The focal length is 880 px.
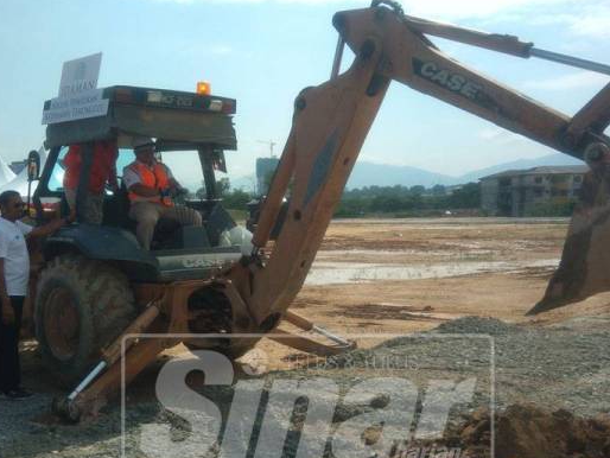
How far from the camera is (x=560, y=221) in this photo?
149ft

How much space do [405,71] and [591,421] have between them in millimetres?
2604

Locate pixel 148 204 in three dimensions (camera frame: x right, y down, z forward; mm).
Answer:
(-1331, -207, 7577)

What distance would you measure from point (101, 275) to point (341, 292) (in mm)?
9480

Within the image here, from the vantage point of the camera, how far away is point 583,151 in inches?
195

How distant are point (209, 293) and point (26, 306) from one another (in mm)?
1998

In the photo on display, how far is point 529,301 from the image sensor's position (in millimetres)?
14821

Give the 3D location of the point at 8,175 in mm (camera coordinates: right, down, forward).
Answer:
(-8018, -1461, 24132)

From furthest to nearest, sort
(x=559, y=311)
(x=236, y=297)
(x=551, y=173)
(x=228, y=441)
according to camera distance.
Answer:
(x=551, y=173) → (x=559, y=311) → (x=236, y=297) → (x=228, y=441)

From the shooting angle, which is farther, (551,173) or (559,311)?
(551,173)

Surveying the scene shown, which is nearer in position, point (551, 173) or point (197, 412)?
point (197, 412)

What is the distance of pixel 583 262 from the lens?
4763 mm

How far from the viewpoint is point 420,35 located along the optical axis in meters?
5.85

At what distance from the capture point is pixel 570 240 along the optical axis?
15.9ft

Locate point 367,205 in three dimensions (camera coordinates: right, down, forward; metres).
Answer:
(5.18, -1.92, 73.51)

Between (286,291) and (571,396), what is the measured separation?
91.2 inches

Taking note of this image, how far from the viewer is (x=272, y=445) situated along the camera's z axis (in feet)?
18.8

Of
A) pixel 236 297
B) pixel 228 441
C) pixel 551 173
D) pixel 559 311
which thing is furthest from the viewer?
pixel 551 173

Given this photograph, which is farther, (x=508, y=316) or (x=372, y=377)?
(x=508, y=316)

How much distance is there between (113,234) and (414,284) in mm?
11072

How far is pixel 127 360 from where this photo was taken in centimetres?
679

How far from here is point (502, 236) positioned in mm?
32866

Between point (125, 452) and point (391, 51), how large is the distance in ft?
10.3
